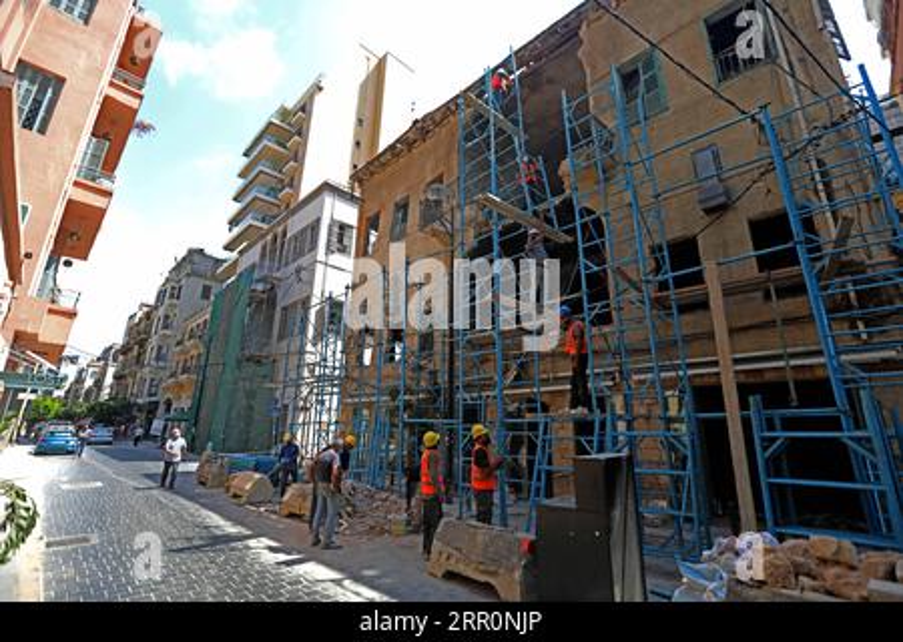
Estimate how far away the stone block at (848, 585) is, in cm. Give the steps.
Endpoints: (822, 577), (867, 589)
True size: about 35.4 cm
Size in pixels = sqrt((867 - 822)^2 + (589 - 577)^2) = 47 px
Focal length: about 430 px
Distance = focal length * true size / size in pixels = 430 * 35.4 / 47 = 323.9 cm
